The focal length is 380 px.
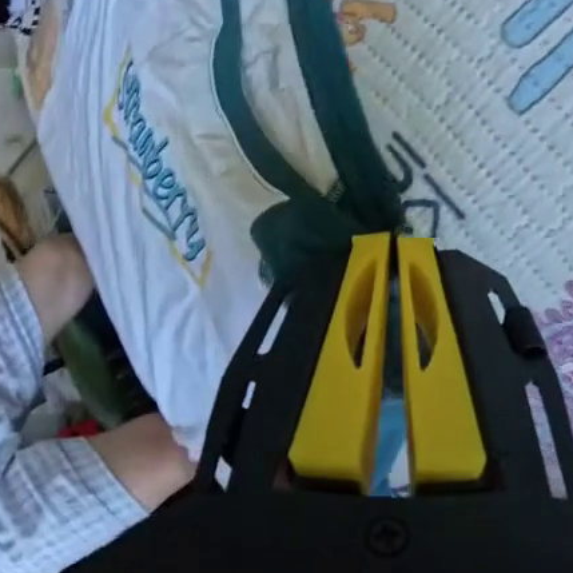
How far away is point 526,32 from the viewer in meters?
0.088

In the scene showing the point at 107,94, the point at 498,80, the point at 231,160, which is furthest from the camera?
the point at 107,94

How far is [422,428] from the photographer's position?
0.064 meters

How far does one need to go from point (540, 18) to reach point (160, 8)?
23.4cm

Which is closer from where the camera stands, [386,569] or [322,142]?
[386,569]

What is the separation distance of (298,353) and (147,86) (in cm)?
24.6

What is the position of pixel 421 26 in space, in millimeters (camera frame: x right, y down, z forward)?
(45, -97, 112)

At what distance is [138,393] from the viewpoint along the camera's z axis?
2.330 feet

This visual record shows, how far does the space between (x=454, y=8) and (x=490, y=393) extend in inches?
5.04

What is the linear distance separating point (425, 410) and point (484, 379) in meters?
0.014

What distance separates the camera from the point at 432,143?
128mm

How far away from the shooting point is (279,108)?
17.1 cm

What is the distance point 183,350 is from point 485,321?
0.296m

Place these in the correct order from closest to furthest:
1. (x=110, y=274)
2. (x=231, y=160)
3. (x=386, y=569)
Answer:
(x=386, y=569)
(x=231, y=160)
(x=110, y=274)

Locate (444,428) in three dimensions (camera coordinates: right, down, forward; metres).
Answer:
(0.027, 0.027, 0.062)

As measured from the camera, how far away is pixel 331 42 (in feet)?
0.458

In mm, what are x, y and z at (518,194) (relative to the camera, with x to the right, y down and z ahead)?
(81, -32, 112)

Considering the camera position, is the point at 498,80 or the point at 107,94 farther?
the point at 107,94

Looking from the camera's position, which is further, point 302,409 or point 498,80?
point 498,80

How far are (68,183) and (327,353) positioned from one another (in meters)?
0.470

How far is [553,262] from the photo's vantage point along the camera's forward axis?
0.366 feet

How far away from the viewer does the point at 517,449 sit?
5.4cm

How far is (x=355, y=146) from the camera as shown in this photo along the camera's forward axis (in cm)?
14.9
